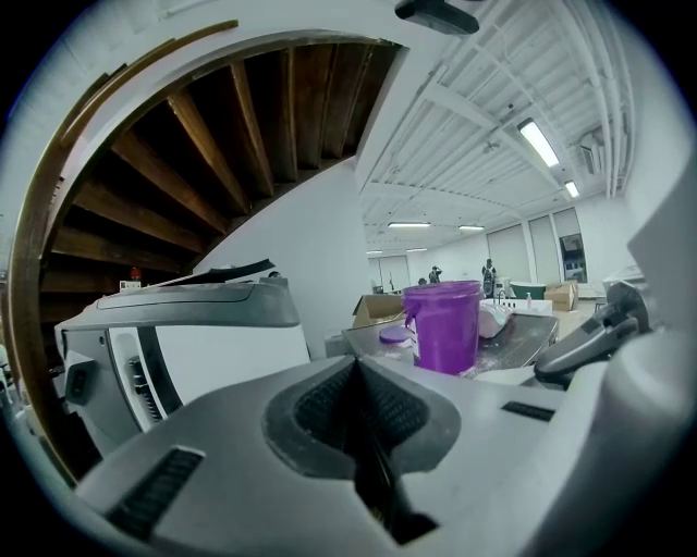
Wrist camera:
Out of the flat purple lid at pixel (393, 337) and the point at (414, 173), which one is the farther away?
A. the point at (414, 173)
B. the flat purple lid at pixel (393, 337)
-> A
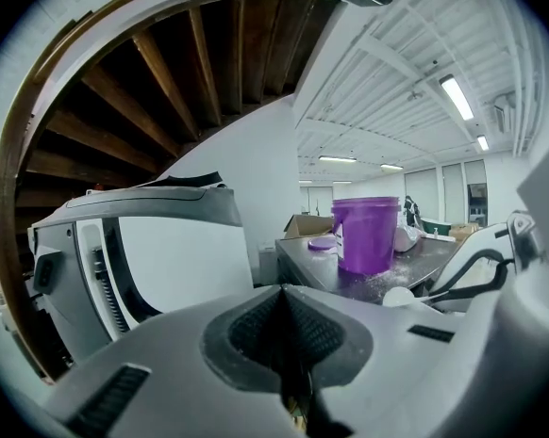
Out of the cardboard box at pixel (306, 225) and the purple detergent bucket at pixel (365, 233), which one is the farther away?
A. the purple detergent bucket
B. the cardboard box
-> B
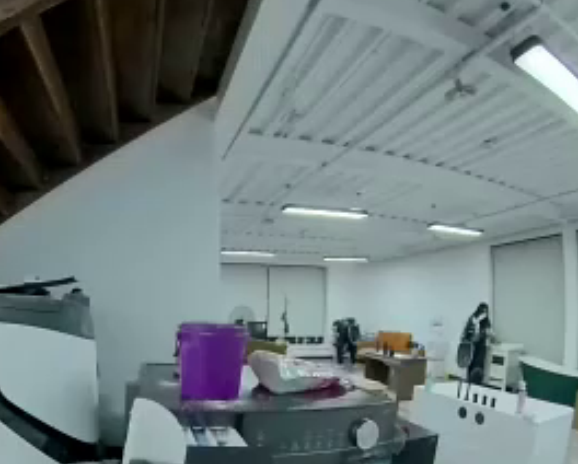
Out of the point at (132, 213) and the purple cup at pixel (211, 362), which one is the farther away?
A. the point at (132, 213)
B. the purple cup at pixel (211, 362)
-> A
